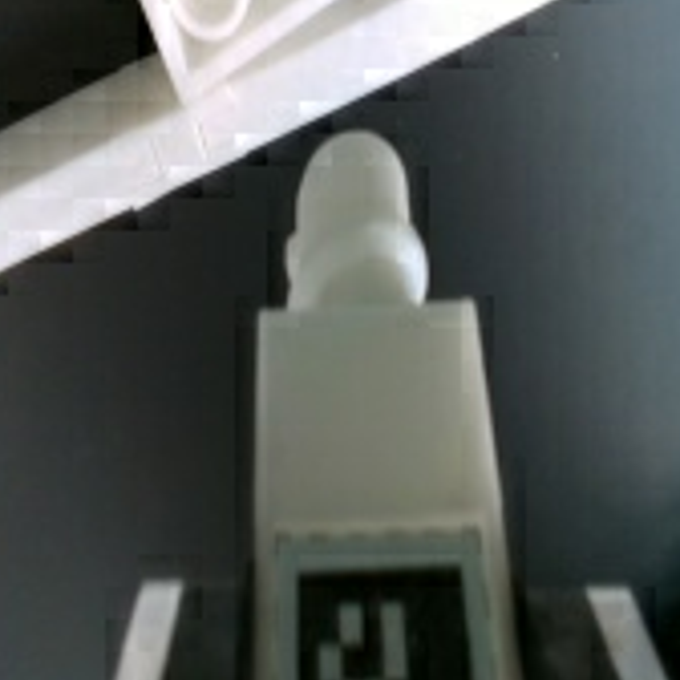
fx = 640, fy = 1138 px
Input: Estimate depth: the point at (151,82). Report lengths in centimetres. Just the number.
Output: 27.1
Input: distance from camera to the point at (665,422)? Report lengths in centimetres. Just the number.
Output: 43.3
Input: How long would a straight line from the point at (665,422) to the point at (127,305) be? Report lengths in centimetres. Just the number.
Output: 34.7
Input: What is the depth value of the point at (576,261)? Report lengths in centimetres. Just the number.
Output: 35.9
